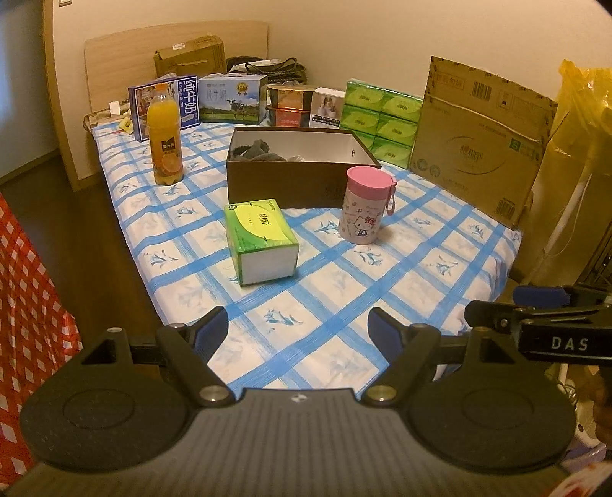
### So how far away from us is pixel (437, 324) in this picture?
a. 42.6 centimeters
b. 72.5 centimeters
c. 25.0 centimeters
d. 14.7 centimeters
a. 42.6 centimeters

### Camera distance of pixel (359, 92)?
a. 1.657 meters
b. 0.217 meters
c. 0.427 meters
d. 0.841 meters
d. 0.841 meters

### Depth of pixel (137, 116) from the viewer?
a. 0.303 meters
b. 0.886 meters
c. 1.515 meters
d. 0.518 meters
b. 0.886 meters

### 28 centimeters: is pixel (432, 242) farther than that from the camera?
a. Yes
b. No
a. Yes

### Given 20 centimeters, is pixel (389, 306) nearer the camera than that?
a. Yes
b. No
b. No

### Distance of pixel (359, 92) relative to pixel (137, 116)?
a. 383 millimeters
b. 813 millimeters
b. 813 millimeters

